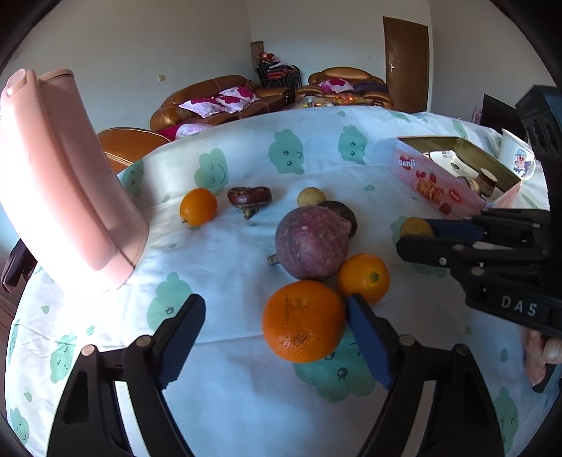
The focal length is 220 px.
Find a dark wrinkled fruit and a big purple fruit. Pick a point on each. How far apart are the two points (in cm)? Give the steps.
Dark wrinkled fruit: at (249, 197), depth ≈ 19.5 cm
Big purple fruit: at (311, 243), depth ≈ 12.2 cm
Difference across the image ≈ 6.0 cm
Depth difference = 19.5 − 12.2 = 7.3 cm
Distance = √(difference across the image² + depth difference²) = √(6.0² + 7.3²) = 9.4 cm
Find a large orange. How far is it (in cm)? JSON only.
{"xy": [303, 321], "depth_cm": 10.0}
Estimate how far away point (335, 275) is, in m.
0.13
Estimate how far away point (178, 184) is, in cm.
25.1
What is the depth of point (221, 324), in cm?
13.5
